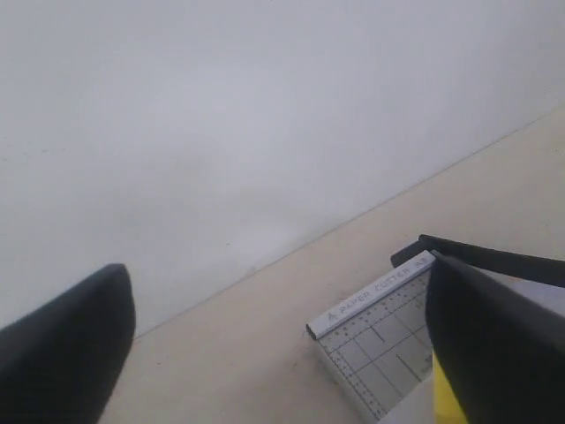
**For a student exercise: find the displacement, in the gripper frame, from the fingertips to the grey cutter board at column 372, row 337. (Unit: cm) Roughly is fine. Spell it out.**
Right by ten centimetres, then down by twenty-two centimetres, then forward by twenty-five centimetres

